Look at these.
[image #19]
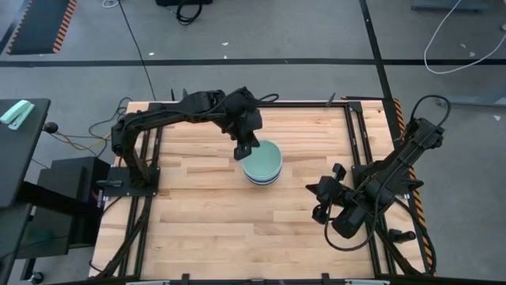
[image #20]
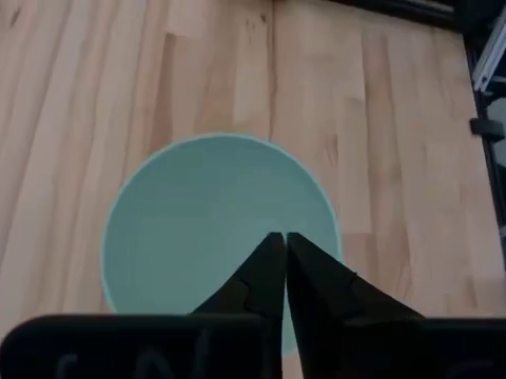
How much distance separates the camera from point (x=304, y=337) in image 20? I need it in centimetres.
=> 8.0
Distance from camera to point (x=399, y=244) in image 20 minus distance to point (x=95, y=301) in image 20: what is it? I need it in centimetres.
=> 10.1
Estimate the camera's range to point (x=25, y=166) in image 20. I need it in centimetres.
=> 35.1
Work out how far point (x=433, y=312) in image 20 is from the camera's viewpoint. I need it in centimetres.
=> 41.1
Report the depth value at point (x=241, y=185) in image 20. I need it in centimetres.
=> 26.5
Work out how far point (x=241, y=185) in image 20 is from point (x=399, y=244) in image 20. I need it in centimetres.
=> 26.4
